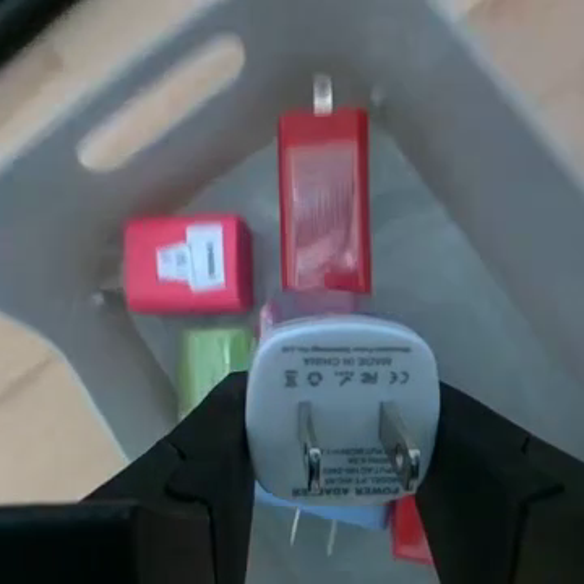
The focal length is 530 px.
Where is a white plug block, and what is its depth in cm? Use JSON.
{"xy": [343, 380], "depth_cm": 7.9}
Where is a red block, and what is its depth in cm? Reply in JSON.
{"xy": [187, 252], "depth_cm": 16.8}
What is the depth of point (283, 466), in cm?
8.1
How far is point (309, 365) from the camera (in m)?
0.08
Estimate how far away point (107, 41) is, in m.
0.22
